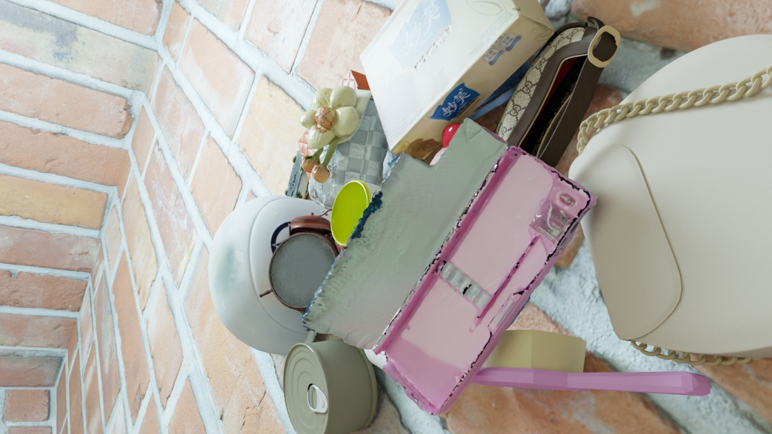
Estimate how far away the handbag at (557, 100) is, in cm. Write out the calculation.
Opposite edges: (594, 18), (526, 152)
Real size ≈ 13.8 cm
Size in the image = √((594 - 526)² + (152 - 18)²) = 150 px
Focal length ≈ 550 px
Depth = focal length × real size / size in the image = 550 × 13.8 / 150 = 50.6 cm
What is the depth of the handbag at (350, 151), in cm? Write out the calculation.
Opposite edges: (369, 91), (313, 201)
Real size ≈ 16.6 cm
Size in the image = √((369 - 313)² + (201 - 91)²) = 123 px
Depth = focal length × real size / size in the image = 550 × 16.6 / 123 = 74.2 cm
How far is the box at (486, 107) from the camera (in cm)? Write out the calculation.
Opposite edges: (382, 167), (526, 72)
Real size ≈ 20.9 cm
Size in the image = √((526 - 382)² + (167 - 72)²) = 173 px
Depth = focal length × real size / size in the image = 550 × 20.9 / 173 = 66.4 cm
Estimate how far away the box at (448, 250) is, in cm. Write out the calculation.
Opposite edges: (537, 158), (388, 376)
Real size ≈ 22.4 cm
Size in the image = √((537 - 388)² + (376 - 158)²) = 264 px
Depth = focal length × real size / size in the image = 550 × 22.4 / 264 = 46.7 cm
